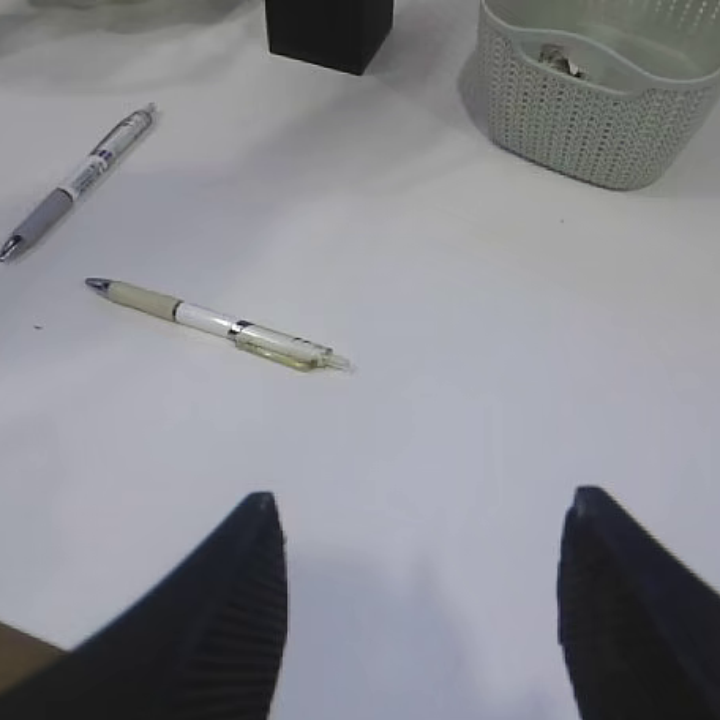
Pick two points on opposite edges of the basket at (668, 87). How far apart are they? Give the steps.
Real size ≈ 13.6 cm
Edges: (487, 94), (719, 94)
Size in the image = 719 - 487 = 232 px
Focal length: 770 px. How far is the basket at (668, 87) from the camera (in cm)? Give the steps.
Distance = focal length * real size / size in the image = 770 * 13.6 / 232 = 45.1 cm
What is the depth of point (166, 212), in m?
0.46
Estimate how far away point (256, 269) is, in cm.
43.9
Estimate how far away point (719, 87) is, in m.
0.44
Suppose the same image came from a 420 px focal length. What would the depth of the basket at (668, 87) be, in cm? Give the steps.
Distance = focal length * real size / size in the image = 420 * 13.6 / 232 = 24.6 cm
